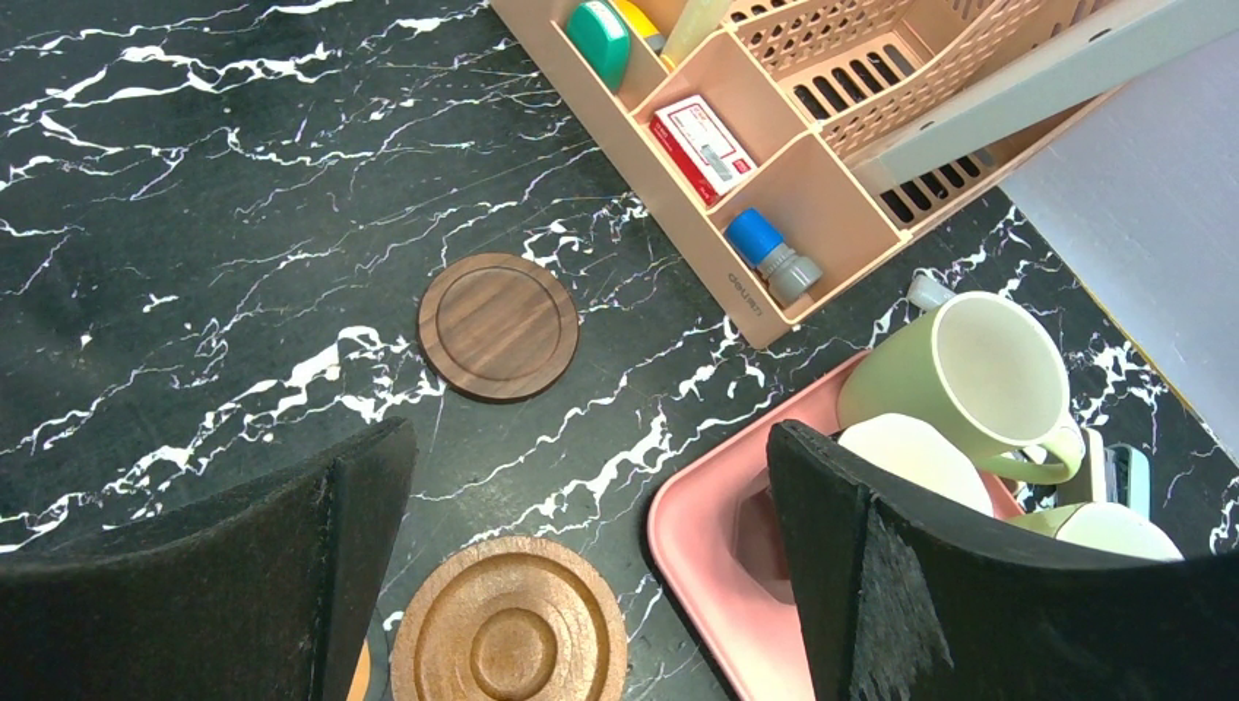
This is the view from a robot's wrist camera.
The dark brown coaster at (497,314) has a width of 0.088 meters.
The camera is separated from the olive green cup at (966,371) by 0.342 meters.
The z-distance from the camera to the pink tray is 0.340 meters.
